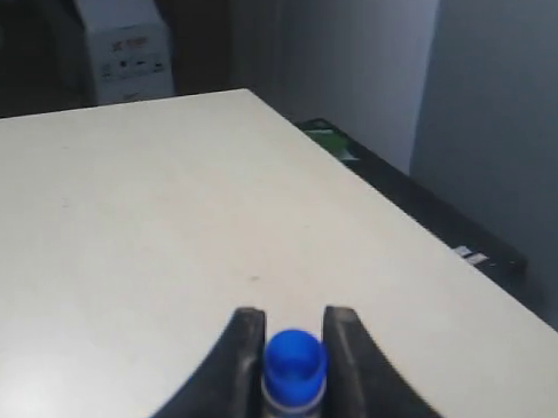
Check if the spot at x=17, y=20 is closer to camera than the spot at x=155, y=329.
No.

How much is the distance from the spot at x=217, y=348 to the spot at x=17, y=20? (Unit: m) Leave out the unit.
1.866

Identify the one closer to the camera: the spot at x=50, y=2 or the spot at x=217, y=348.
spot at x=217, y=348

From the camera, how far is the spot at x=301, y=297? (Unit: m) Leave out the unit.
0.483

the spot at x=496, y=22 or the spot at x=9, y=347 nearer to camera
spot at x=9, y=347

